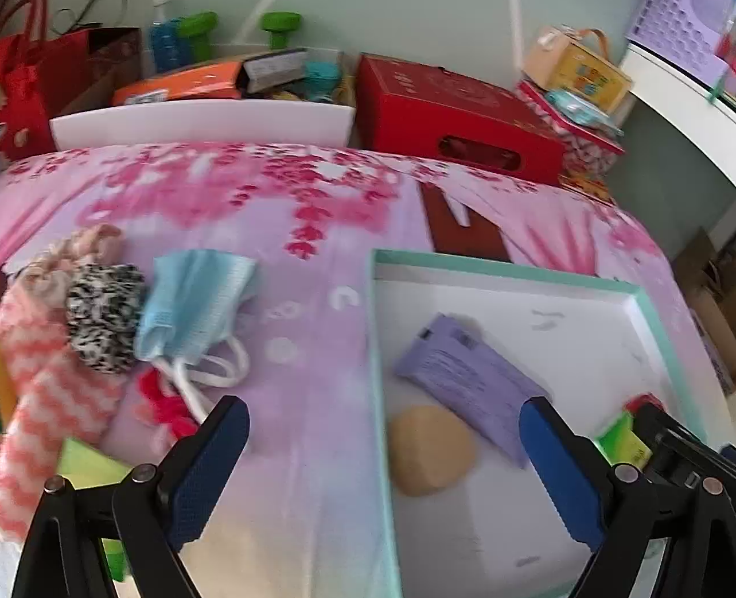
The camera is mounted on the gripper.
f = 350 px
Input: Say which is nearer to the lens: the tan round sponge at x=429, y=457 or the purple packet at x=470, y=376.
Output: tan round sponge
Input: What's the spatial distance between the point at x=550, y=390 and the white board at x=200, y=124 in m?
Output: 0.440
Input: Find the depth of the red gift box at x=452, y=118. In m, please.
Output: 0.440
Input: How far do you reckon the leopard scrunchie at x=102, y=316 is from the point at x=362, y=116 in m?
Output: 0.470
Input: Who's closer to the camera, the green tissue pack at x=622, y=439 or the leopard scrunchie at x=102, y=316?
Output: leopard scrunchie
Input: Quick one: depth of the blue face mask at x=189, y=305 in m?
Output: 0.181
